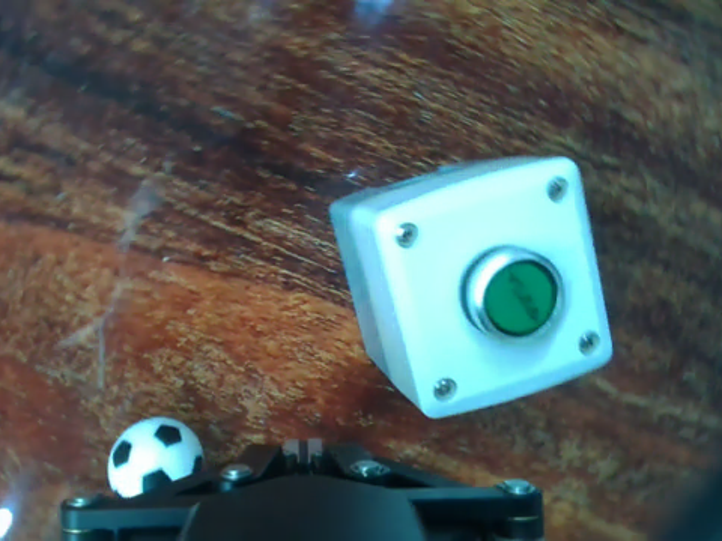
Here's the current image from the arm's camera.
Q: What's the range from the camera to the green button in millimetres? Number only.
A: 208
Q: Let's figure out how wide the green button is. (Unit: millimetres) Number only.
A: 23
